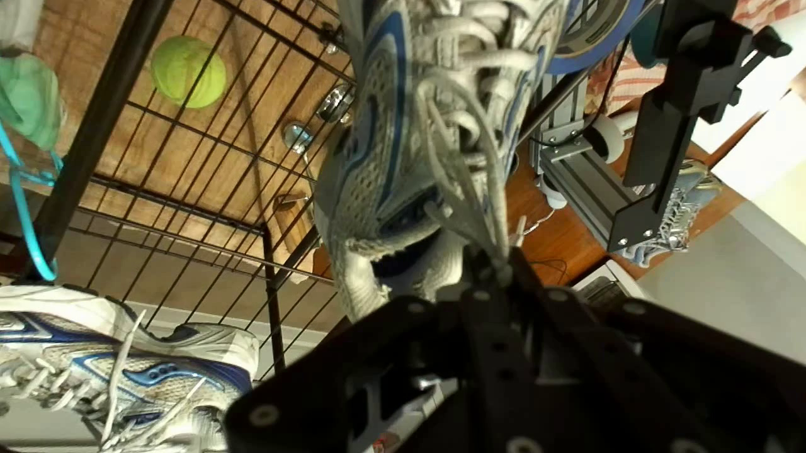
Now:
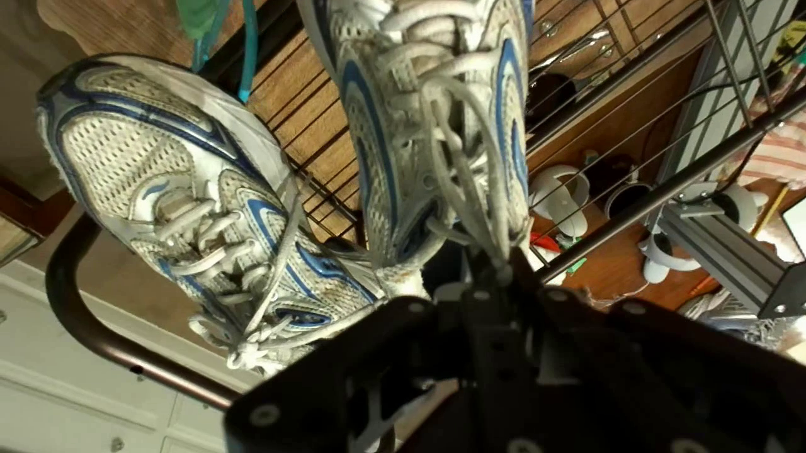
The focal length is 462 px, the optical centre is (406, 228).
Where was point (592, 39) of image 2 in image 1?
hidden
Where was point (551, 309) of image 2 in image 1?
on the gripper
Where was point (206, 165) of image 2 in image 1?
[30, 350]
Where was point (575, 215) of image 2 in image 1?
hidden
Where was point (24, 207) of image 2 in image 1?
[1, 257]
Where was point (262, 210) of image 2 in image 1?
[87, 361]
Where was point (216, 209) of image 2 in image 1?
[53, 371]
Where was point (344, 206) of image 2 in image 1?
[248, 224]
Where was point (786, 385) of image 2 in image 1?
on the gripper
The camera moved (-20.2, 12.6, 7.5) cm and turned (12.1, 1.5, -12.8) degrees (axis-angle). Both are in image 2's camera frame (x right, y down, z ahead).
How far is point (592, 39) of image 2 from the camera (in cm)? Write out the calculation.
In image 1: hidden, so can't triangulate
Depth ≈ 60.6 cm
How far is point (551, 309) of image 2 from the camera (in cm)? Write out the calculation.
In image 1: it moves with the camera, so can't triangulate
Depth ≈ 12.1 cm
